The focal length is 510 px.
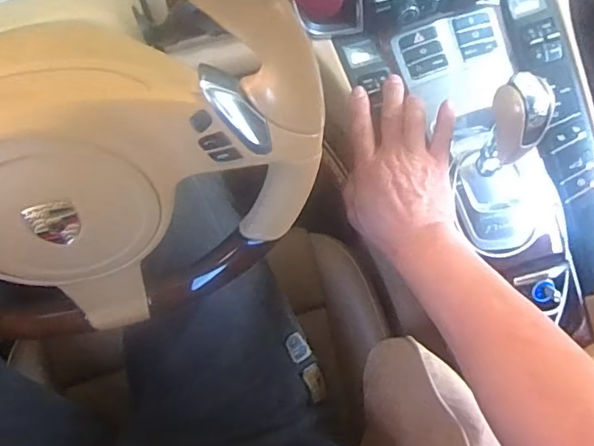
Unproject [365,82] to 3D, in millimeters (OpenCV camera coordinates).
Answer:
(70, -145, 539)

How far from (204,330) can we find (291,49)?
31.9cm

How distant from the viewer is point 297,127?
33.8 cm

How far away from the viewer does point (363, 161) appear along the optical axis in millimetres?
502

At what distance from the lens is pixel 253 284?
521 millimetres

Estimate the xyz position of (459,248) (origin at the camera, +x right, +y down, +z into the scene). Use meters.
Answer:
(0.139, 0.022, 0.447)

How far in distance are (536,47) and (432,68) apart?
10.9cm

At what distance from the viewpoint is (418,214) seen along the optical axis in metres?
0.475

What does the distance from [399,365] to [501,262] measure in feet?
0.509

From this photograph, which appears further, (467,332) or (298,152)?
(467,332)

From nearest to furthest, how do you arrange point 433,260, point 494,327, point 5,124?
point 5,124
point 494,327
point 433,260

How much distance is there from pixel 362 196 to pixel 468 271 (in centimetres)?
12.7

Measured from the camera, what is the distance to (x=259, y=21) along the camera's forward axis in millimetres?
276

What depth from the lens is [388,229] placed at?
19.00 inches

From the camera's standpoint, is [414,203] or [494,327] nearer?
[494,327]

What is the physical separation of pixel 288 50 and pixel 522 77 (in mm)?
252

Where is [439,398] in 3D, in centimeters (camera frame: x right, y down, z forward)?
(13.0, 16.0, 46.9)

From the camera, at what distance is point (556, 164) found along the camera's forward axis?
0.548 metres

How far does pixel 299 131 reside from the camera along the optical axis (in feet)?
1.116

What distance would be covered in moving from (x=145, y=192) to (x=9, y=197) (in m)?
0.079

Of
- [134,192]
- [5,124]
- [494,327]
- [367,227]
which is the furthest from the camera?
[367,227]

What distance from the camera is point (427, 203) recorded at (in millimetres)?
482

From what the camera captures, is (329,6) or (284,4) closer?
(284,4)
